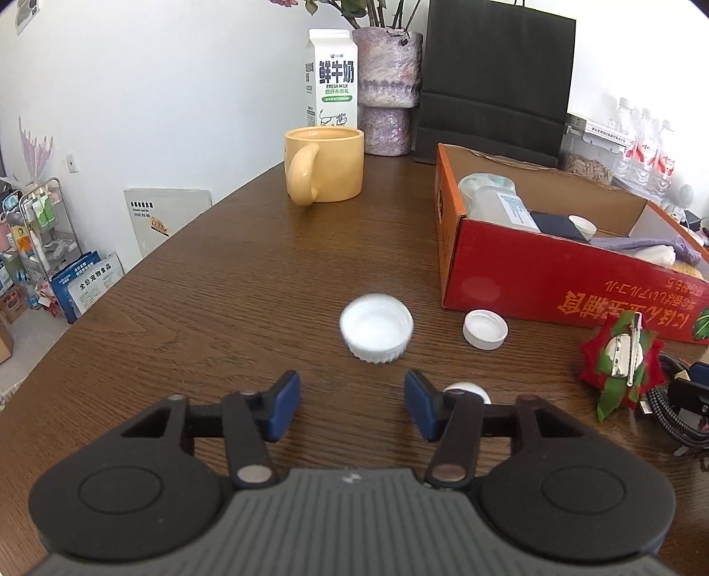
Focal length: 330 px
Which of the wooden desk at [222, 288] and pixel [588, 277] is at the front, depth-wise? Answer: pixel [588, 277]
How far does pixel [317, 76] lie from the point of view of this shot? Answer: 0.437 meters
Where along the depth axis is pixel [115, 143], counting from the camera? Answer: 0.831 meters
Can you tell how far pixel [114, 61] is from the camera? Answer: 0.639 meters
depth of pixel [471, 360] Answer: 0.193 meters
I'd like the distance from the camera to pixel [305, 271]. Answer: 0.265 meters
Taking depth into account, what's the distance between the wooden desk at [222, 288] and pixel [305, 203]? Answer: 0.143 meters
What's the range from the camera to pixel [305, 203]? Answer: 0.340 meters
